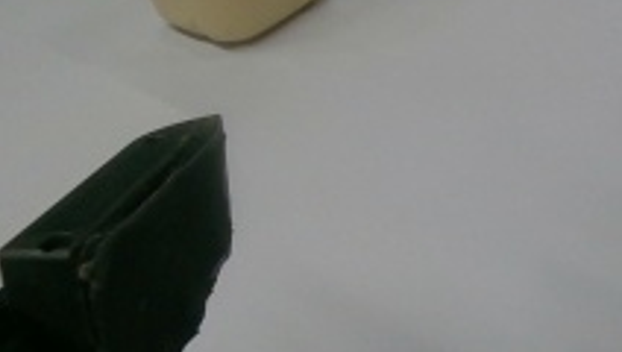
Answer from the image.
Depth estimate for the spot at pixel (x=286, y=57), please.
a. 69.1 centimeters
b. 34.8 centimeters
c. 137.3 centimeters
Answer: b
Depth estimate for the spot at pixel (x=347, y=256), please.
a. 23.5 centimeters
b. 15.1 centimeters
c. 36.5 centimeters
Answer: a
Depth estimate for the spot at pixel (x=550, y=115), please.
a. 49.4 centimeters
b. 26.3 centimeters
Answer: b
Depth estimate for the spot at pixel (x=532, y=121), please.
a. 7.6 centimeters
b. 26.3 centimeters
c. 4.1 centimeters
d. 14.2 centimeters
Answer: b
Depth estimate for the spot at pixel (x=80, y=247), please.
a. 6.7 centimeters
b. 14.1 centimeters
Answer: a
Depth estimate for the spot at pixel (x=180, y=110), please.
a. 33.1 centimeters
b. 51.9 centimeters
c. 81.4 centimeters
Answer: a
